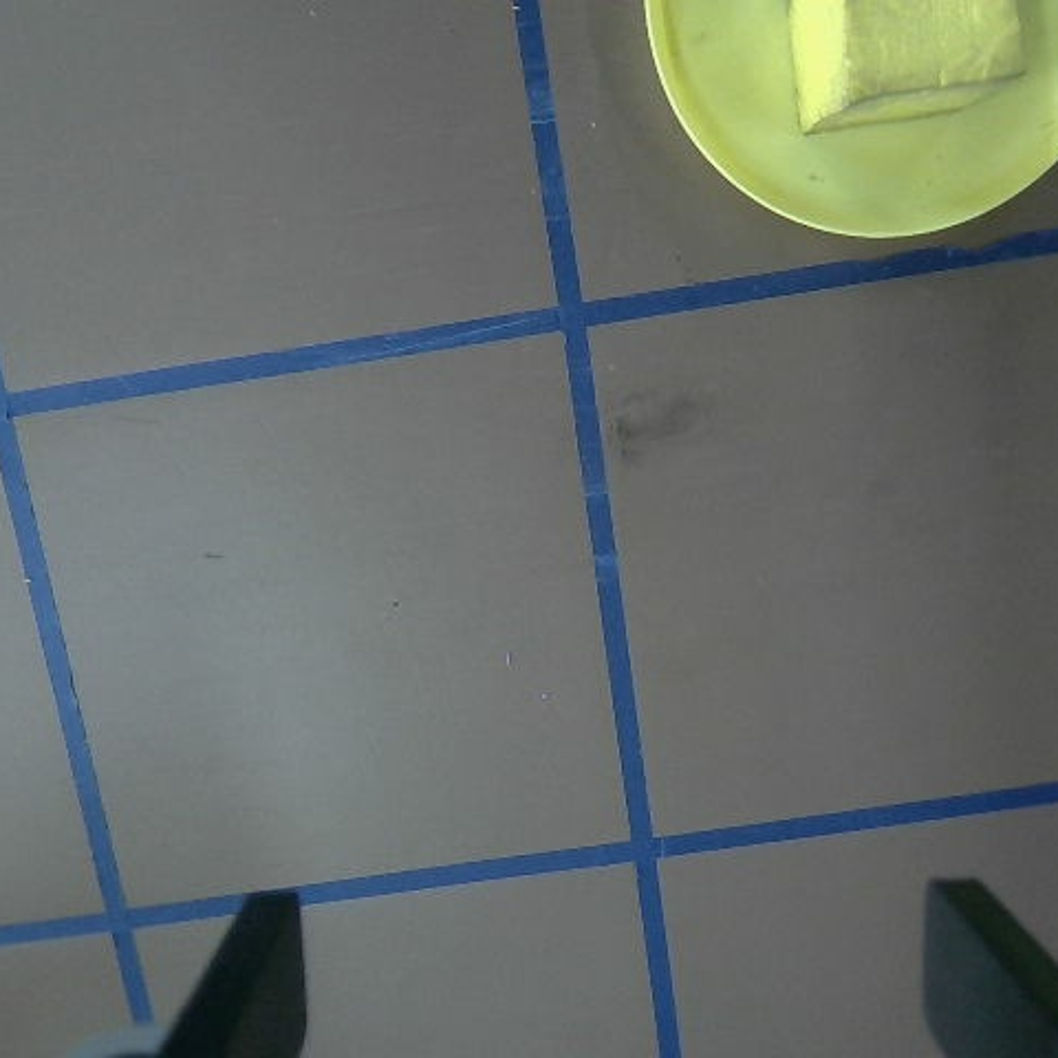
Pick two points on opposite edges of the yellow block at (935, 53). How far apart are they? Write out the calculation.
True size ≈ 7.9 cm
Endpoints: (796, 66), (1022, 46)
Size in the image = √((1022 - 796)² + (66 - 46)²) = 227 px
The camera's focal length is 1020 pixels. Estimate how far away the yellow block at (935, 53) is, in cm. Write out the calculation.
Distance from the camera = focal length · true size / size in the image = 1020 · 7.9 / 227 = 35.5 cm
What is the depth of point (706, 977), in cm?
48.0
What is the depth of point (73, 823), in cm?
46.7
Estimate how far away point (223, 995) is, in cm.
11.6
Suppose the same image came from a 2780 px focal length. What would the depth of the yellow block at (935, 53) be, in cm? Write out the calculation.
Distance from the camera = focal length · true size / size in the image = 2780 · 7.9 / 227 = 96.7 cm
